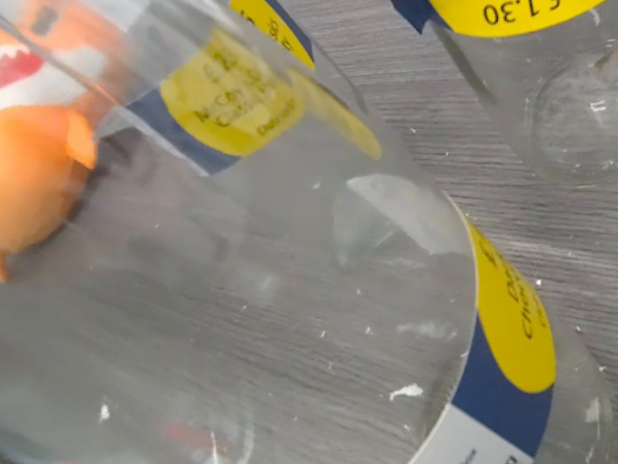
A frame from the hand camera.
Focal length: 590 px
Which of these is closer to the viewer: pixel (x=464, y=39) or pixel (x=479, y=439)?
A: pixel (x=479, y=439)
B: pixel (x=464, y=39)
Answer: A
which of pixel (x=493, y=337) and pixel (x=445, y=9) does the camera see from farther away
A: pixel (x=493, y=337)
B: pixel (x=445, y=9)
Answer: B
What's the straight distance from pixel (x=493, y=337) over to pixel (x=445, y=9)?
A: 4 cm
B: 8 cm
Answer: B
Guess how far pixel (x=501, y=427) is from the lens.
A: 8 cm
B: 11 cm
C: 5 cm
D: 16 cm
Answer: B
